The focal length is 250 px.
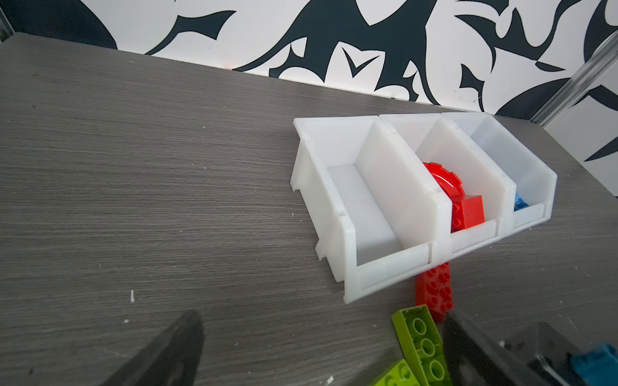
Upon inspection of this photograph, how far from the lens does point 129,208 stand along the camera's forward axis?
10.28 inches

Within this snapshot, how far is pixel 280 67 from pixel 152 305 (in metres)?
0.443

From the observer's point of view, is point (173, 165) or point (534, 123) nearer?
point (173, 165)

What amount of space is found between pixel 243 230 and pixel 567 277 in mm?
448

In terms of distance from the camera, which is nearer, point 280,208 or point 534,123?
point 280,208

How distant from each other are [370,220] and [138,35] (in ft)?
1.593

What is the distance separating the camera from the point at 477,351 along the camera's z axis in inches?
2.82

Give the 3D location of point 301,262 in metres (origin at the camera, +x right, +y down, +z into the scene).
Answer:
(-0.007, 0.068, 0.265)

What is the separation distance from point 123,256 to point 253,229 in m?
0.117

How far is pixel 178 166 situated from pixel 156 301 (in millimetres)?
147

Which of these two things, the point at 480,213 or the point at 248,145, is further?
the point at 248,145

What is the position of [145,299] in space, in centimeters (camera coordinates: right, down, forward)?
(-13.7, 8.3, 21.8)

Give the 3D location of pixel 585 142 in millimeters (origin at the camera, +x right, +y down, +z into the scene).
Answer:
(717, -121, 608)

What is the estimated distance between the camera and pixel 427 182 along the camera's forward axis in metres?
0.265

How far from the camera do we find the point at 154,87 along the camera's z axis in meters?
0.380

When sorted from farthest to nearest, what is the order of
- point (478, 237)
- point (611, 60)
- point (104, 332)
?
point (611, 60), point (478, 237), point (104, 332)

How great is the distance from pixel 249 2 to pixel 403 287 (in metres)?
0.476

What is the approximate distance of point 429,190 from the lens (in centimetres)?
25.9

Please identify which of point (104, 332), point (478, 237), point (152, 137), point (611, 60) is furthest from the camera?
point (611, 60)

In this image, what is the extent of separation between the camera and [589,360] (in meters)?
0.105

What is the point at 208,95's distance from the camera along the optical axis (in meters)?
0.400

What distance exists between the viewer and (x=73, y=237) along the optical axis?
23.4cm

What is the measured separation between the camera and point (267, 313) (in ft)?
0.758
